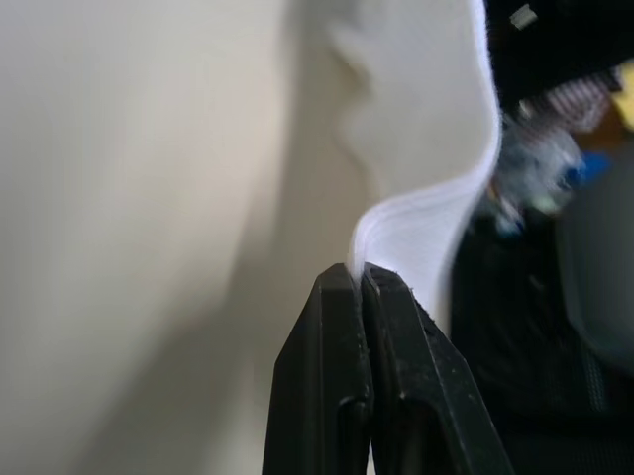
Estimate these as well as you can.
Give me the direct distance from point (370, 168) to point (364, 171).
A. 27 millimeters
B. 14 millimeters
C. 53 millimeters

B

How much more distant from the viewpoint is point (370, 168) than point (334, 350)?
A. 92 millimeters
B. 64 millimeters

A

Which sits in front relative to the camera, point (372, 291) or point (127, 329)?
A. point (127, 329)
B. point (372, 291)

B

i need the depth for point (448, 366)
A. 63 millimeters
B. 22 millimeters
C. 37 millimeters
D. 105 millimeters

A

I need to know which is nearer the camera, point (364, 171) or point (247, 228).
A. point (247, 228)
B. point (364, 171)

A

